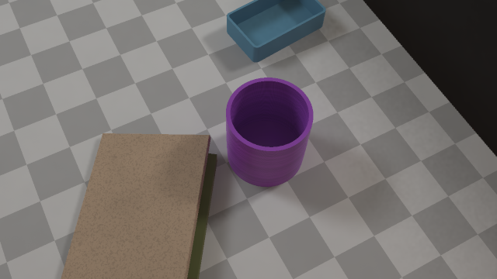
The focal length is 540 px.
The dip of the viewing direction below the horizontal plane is 60 degrees.
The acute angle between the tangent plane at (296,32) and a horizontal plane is 89 degrees.
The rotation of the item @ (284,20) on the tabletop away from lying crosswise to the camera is 35 degrees.
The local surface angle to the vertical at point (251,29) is 90 degrees.
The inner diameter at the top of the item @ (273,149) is 7 cm.
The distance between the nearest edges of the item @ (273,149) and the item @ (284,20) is 8 cm.
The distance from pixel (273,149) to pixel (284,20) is 23 cm.
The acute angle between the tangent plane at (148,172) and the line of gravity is 80 degrees.
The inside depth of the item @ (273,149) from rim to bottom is 7 cm.
